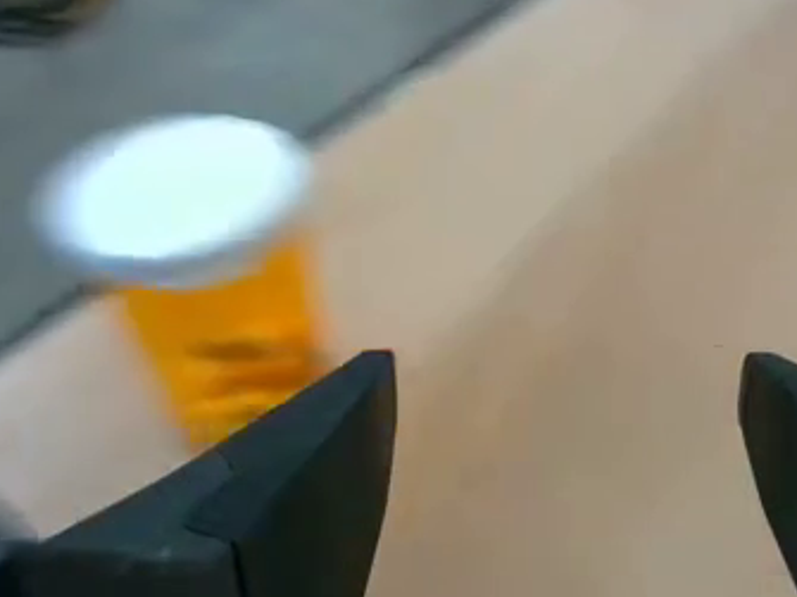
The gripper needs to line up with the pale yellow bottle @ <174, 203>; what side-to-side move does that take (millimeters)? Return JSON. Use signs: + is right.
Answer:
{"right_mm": -70}
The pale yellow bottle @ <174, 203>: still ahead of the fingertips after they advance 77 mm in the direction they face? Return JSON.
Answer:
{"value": false}
